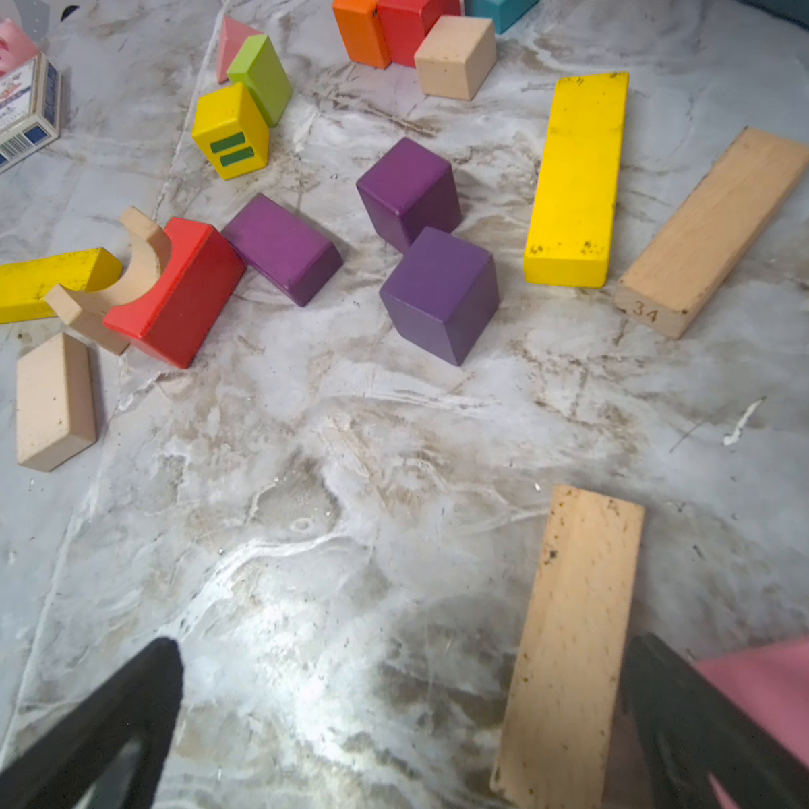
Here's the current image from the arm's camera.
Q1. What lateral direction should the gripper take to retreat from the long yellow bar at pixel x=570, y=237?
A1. left

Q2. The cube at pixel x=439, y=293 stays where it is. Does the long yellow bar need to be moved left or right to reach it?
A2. left

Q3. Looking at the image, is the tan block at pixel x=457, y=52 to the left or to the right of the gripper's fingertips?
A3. right

